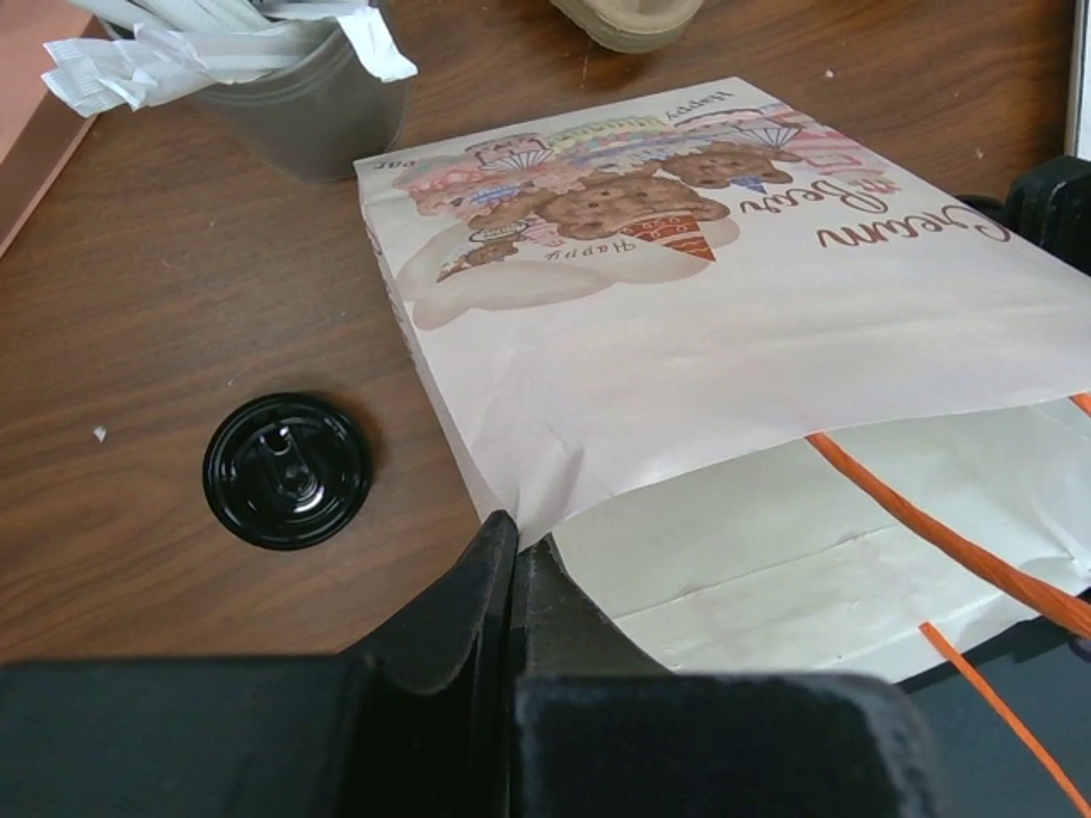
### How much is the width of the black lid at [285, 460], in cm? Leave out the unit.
8.8

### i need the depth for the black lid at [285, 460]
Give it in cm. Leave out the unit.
38.8

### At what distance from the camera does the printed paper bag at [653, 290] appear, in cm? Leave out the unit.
18.8

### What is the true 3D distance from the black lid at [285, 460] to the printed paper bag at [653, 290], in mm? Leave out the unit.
281

